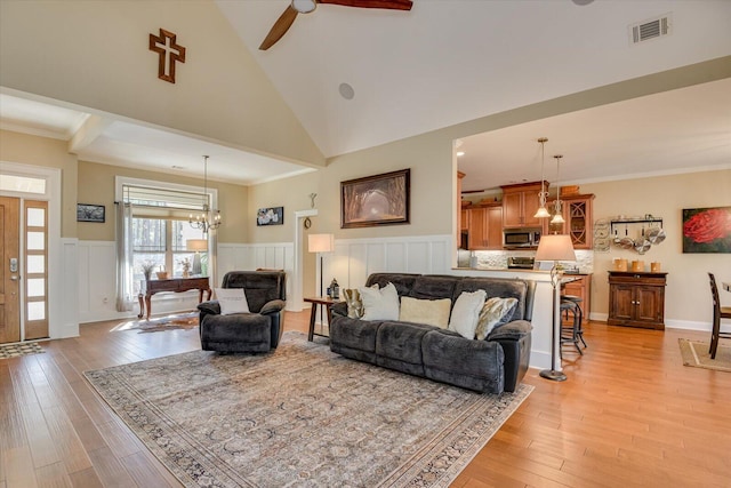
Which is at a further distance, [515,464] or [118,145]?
[118,145]

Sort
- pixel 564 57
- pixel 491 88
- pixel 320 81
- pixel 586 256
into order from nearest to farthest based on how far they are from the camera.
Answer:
pixel 564 57 → pixel 491 88 → pixel 320 81 → pixel 586 256

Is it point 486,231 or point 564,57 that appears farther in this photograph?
point 486,231

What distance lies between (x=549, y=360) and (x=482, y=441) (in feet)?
6.11

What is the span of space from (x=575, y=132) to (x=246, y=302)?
14.9 feet

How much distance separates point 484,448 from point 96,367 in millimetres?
3995

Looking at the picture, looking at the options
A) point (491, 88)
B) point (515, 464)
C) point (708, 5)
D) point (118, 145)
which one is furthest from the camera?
point (118, 145)

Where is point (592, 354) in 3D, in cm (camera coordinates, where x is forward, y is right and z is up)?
(427, 278, -136)

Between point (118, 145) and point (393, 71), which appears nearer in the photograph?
point (393, 71)

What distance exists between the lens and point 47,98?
9.85 feet

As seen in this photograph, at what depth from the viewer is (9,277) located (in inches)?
188

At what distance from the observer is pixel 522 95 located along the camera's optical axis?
3576 millimetres

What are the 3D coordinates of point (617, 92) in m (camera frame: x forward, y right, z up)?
(3.14, 2.27, 1.37)

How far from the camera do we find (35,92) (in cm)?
292

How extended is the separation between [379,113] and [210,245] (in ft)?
15.8

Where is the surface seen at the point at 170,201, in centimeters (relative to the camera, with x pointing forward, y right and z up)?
(704, -394, 85)

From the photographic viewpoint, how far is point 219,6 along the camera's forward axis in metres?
3.96

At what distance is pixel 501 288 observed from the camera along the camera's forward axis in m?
3.59

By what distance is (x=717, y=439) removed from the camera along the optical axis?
2.35 meters

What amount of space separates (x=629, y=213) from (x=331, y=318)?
571cm

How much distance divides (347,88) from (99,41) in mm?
2554

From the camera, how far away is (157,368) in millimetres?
3695

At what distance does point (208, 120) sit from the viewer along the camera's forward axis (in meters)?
4.09
